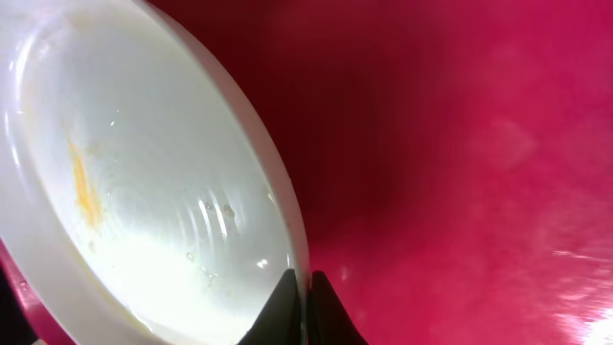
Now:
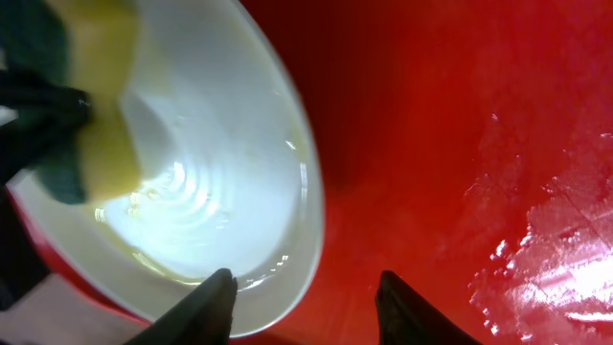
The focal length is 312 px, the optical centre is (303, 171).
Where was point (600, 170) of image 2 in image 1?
[482, 238]
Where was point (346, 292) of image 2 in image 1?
out of view
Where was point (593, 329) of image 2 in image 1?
out of view
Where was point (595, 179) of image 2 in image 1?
[481, 247]
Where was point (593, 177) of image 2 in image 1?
[479, 245]
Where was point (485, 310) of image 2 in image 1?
out of view
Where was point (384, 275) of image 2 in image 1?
on the gripper
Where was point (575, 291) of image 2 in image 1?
out of view
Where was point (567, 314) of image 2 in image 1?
out of view
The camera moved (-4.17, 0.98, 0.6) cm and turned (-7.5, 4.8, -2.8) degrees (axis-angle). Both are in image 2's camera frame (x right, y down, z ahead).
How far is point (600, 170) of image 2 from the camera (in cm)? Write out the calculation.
In image 1: (482, 238)
Lens distortion: small
Corrected for the turn = (482, 238) rotated by (7.5, -4.8, 2.8) degrees = (443, 202)
Shift in x = 443 - 600 = -157 px
Pixels from centre = 443 - 303 = 140 px
Depth = (focal length * move right - pixels from centre * move ahead) / shift = (312 * (-4.17) - 140 * 0.6) / (-157) = (-1301.04 - 84) / (-157) = -1385.04 / (-157) = 8.8 cm
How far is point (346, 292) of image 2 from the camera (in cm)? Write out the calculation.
In image 1: out of view, so can't triangulate
Depth by eye ~ 14.2 cm
